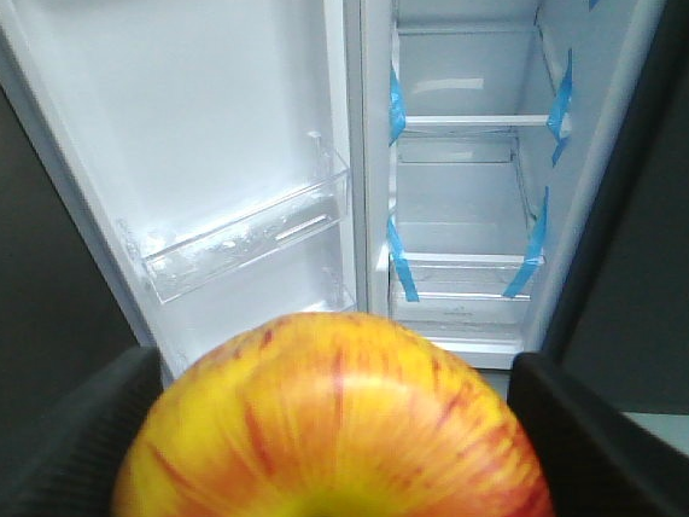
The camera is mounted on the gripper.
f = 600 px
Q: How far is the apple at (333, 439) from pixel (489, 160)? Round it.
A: Roughly 135 centimetres in a straight line.
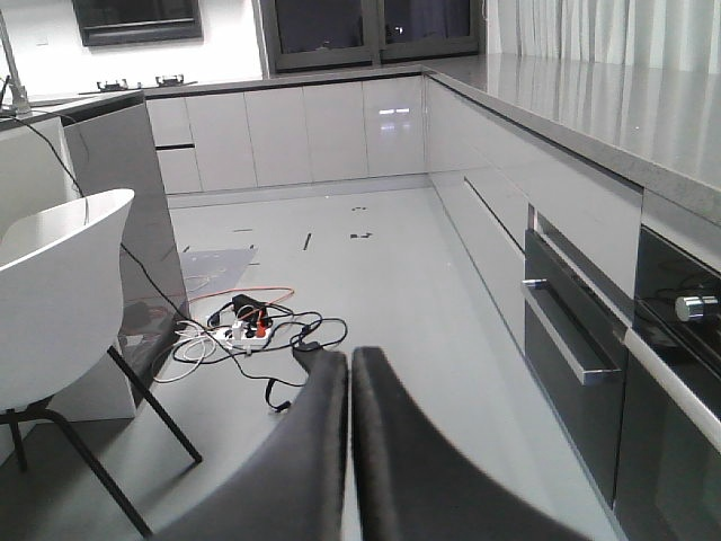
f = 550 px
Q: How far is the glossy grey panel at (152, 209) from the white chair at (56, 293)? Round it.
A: Roughly 99 centimetres in a straight line.
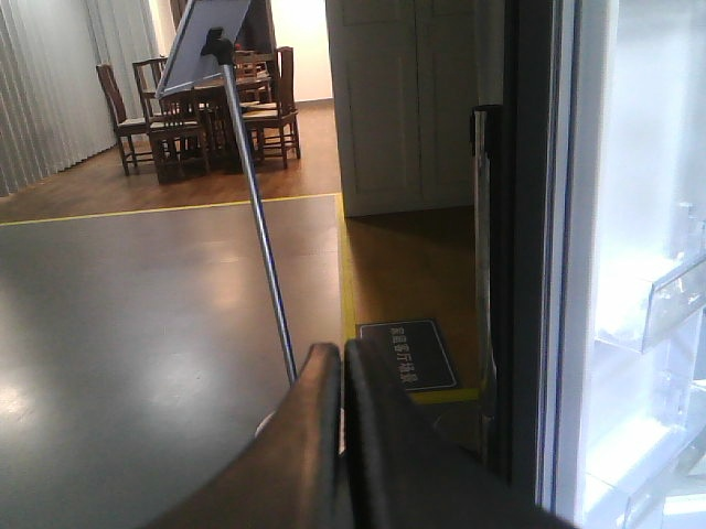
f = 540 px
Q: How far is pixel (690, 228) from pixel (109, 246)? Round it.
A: Roughly 320 centimetres in a straight line.
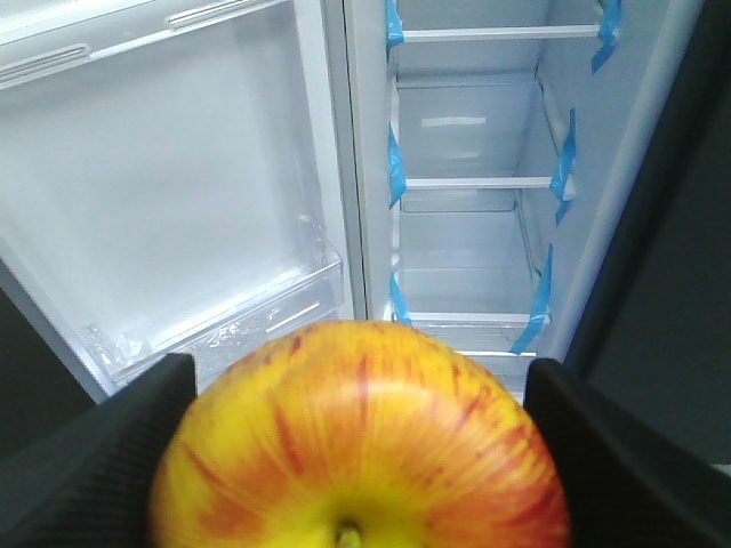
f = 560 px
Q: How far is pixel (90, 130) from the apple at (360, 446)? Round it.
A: Roughly 47 centimetres in a straight line.
